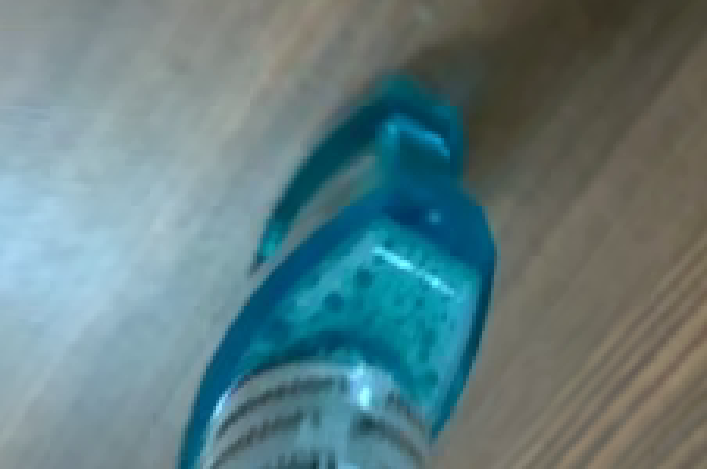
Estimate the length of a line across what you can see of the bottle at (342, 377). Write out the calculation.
Actual size ≈ 3.9 cm
Endpoints: (218, 351), (454, 401)
Size in the image = √((454 − 218)² + (401 − 351)²) = 241 px
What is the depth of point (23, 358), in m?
0.30
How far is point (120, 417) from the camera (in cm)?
30.8
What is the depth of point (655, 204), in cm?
29.3
